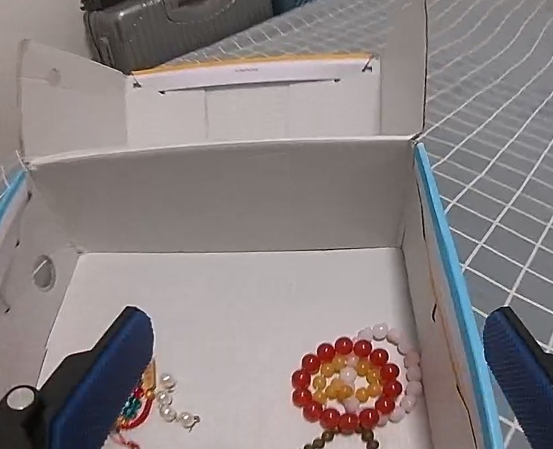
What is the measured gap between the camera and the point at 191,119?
51.9 centimetres

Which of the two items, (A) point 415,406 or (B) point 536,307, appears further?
(B) point 536,307

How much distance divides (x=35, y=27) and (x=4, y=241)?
80.8 cm

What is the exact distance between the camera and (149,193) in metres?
0.334

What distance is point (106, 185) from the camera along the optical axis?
1.083 feet

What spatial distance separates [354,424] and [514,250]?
0.228m

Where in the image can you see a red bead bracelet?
(312,382)

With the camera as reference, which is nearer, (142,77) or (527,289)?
(527,289)

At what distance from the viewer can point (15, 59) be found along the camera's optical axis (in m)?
0.807

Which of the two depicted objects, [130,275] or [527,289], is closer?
[527,289]

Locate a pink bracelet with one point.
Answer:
[409, 359]

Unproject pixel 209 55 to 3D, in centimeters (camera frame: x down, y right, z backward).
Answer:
(-32.8, -13.7, -75.5)

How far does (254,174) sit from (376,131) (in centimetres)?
24.6

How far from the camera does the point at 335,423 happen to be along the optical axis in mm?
251

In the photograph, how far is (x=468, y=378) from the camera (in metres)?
0.170

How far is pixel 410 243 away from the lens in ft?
1.034

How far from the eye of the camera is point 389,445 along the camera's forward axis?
0.244 m

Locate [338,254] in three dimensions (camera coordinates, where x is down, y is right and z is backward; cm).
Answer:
(2.7, 5.5, -36.4)

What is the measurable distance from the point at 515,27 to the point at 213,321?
91.2cm
